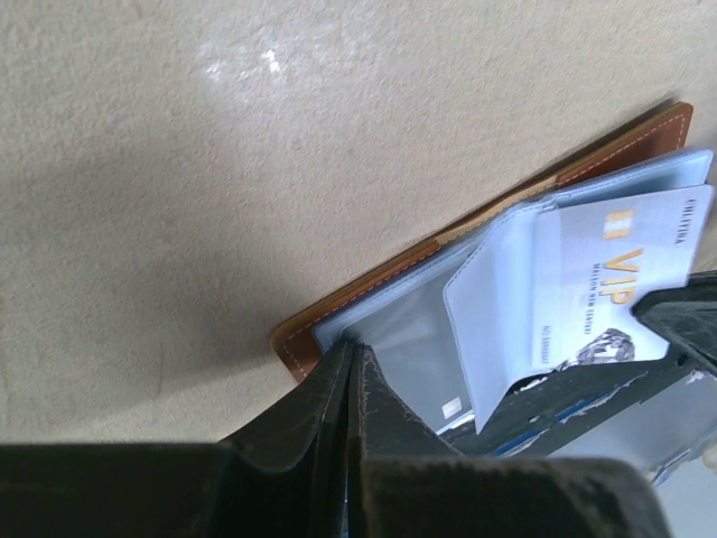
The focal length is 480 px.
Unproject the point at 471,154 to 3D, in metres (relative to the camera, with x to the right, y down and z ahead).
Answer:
(0.031, -0.032, 0.131)

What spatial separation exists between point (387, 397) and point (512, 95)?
3.33 inches

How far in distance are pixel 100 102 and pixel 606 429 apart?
416mm

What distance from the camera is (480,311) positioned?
16.2 centimetres

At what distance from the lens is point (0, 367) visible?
0.105 m

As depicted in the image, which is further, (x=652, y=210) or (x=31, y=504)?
(x=652, y=210)

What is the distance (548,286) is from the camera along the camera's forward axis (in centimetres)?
16.9

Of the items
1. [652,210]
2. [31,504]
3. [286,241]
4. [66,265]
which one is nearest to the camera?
[31,504]

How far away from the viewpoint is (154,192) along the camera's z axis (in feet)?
0.320

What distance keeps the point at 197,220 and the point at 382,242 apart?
0.052 meters

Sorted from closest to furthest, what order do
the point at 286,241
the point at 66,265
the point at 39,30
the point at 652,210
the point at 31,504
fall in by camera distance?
1. the point at 31,504
2. the point at 39,30
3. the point at 66,265
4. the point at 286,241
5. the point at 652,210

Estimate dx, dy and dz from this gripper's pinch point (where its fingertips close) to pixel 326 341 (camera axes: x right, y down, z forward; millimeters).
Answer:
(-7, -4, -6)

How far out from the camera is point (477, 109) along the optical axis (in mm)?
123

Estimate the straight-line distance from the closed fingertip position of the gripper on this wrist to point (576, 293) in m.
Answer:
0.087

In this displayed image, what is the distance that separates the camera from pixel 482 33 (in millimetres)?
110

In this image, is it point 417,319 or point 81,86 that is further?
point 417,319

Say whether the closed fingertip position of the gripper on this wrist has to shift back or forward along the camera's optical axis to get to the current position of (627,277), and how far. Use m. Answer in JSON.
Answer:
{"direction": "forward", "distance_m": 0.019}

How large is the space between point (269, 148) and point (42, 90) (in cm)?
4.0

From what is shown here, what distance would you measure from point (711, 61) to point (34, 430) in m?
0.231

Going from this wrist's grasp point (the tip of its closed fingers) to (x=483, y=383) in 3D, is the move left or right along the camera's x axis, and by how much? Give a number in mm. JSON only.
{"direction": "right", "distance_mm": 50}

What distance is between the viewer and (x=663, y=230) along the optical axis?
153mm

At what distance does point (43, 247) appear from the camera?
9.4 centimetres

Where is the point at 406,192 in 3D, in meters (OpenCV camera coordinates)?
(0.013, -0.021, 0.129)

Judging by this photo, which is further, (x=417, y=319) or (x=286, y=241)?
(x=417, y=319)

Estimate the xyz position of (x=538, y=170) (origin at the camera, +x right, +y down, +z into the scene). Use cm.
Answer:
(5.7, -3.1, 15.0)

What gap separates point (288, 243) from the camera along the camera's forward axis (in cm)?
12.1

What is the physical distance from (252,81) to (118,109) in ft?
0.080
